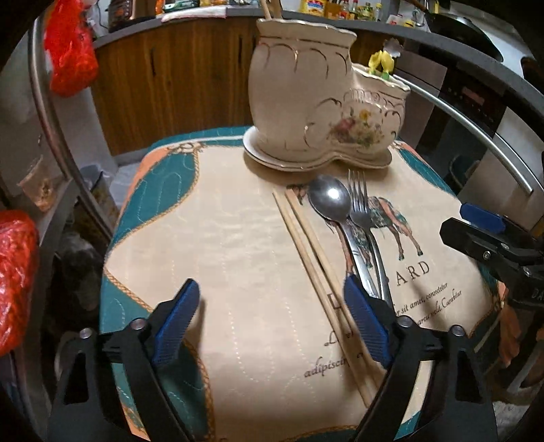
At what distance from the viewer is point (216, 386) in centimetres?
9.3

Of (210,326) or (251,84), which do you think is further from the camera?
(251,84)

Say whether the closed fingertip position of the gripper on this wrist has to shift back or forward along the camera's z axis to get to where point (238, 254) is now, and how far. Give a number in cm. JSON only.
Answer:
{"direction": "forward", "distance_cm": 2.0}

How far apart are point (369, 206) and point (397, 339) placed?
0.157m

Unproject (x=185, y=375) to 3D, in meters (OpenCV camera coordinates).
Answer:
(-0.052, 0.090, 0.093)

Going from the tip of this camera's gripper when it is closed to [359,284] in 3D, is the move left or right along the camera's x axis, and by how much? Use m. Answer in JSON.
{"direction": "right", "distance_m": 0.044}

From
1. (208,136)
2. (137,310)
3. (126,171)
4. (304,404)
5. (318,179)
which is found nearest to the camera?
(304,404)

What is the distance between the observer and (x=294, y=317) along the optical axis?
0.413ft

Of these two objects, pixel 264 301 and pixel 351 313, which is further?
pixel 264 301

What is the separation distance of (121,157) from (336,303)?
130.4cm

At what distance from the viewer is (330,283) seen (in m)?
0.143

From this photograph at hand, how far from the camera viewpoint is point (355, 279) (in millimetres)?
101

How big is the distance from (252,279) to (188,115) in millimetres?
1034

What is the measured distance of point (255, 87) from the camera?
15.0 centimetres

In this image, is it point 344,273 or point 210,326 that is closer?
point 210,326

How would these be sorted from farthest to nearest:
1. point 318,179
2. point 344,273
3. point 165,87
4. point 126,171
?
point 126,171
point 165,87
point 318,179
point 344,273

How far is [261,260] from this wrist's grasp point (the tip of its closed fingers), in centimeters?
2.3

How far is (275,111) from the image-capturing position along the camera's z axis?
0.505 feet

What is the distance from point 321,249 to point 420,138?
1.787 feet

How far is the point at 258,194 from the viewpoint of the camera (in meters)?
0.192

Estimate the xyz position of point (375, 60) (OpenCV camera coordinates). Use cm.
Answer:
(12.2, -19.6, 16.9)

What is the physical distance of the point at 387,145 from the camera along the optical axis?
0.633 ft

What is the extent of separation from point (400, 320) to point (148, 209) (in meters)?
0.199

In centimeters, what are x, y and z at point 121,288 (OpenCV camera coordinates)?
(-11.0, 4.6, 11.9)

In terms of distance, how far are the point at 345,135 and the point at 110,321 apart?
25.4 cm

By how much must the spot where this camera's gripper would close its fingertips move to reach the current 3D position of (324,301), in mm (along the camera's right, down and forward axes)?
(36, 18, 4)

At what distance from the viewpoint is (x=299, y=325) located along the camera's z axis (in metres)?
0.123
